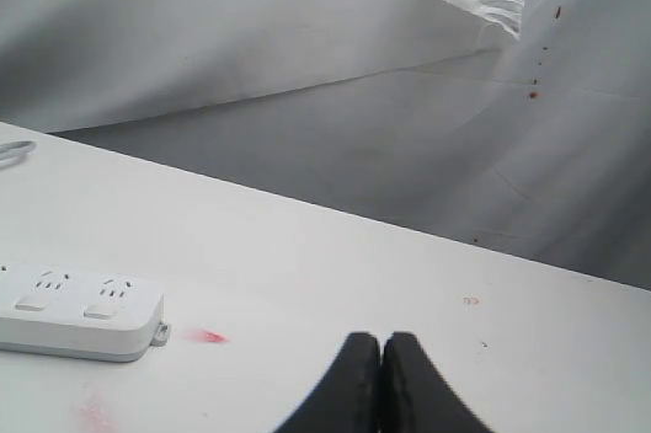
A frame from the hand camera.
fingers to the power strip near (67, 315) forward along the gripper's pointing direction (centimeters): 25.8
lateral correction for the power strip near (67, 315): left
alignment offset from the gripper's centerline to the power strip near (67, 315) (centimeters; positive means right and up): (-19.8, -11.3)
